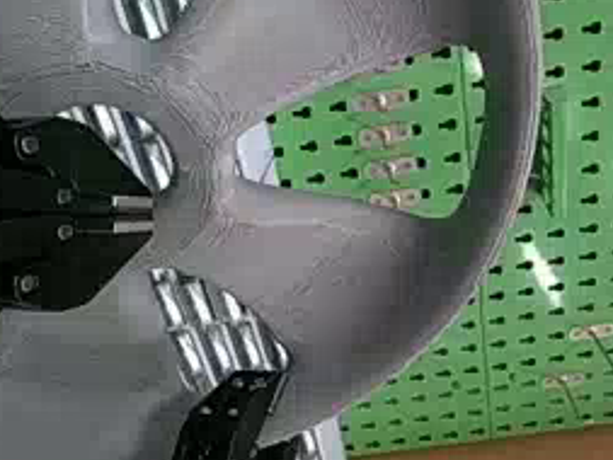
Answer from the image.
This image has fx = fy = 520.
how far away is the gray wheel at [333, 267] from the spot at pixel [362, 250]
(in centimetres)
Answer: Approximately 1.4 centimetres.
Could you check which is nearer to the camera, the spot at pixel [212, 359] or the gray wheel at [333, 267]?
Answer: The gray wheel at [333, 267] is in front.
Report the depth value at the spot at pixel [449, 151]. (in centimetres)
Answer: I'd estimate 73.1 centimetres.
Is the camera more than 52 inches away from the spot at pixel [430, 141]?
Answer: No.
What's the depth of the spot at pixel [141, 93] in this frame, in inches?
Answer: 6.1 inches, roughly.
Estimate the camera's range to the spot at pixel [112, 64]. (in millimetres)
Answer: Its depth is about 151 millimetres.
